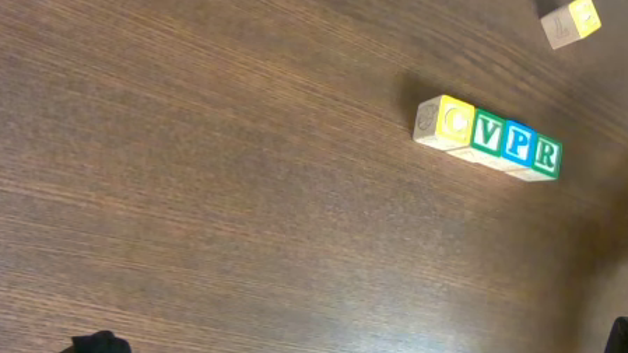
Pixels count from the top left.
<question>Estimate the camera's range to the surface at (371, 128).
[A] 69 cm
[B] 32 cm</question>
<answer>[B] 32 cm</answer>
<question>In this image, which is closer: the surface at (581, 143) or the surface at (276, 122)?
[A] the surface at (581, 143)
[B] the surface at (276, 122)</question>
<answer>[B] the surface at (276, 122)</answer>
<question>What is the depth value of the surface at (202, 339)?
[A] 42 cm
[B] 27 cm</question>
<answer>[B] 27 cm</answer>
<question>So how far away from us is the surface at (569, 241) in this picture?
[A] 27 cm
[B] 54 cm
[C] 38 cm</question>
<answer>[C] 38 cm</answer>
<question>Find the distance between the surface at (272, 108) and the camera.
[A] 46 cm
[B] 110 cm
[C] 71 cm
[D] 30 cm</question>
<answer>[D] 30 cm</answer>
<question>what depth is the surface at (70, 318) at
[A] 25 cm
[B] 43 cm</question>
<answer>[A] 25 cm</answer>
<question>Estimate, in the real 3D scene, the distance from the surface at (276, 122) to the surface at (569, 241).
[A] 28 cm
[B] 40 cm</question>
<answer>[A] 28 cm</answer>
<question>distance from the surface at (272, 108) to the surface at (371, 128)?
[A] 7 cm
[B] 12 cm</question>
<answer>[A] 7 cm</answer>
